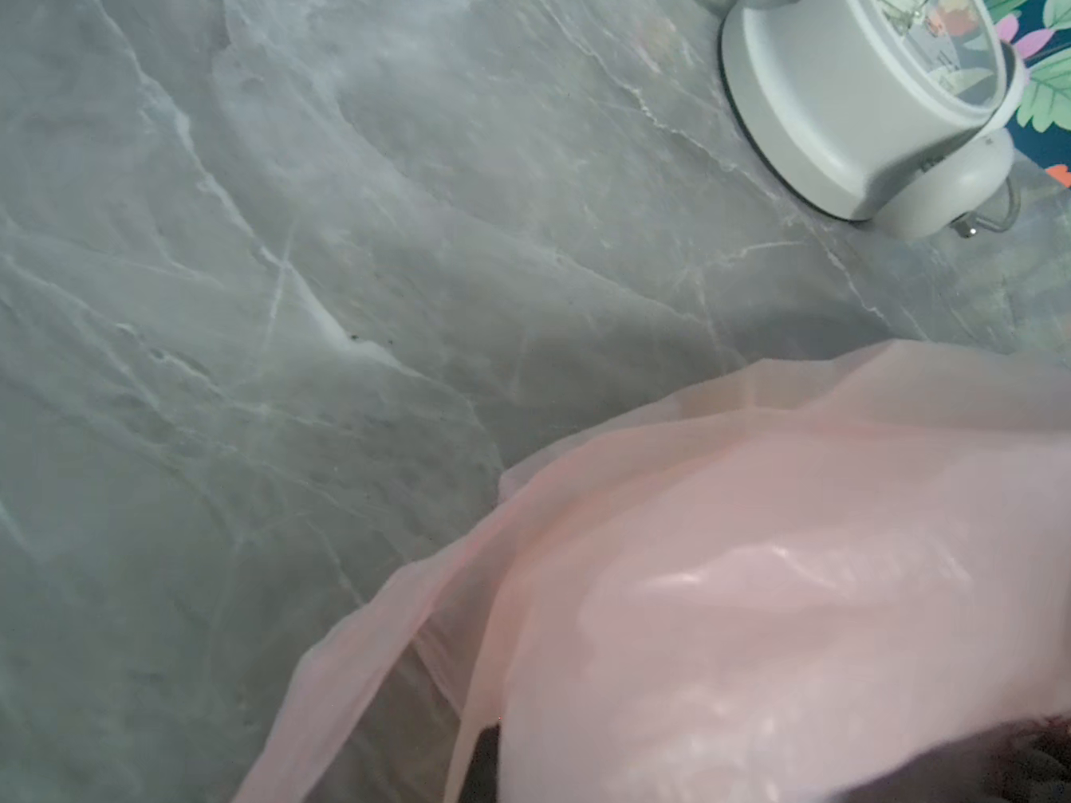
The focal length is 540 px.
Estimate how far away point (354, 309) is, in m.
0.143
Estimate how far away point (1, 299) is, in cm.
11.3
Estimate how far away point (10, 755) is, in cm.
9.7
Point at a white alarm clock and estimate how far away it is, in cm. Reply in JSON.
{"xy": [870, 92], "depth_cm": 20.5}
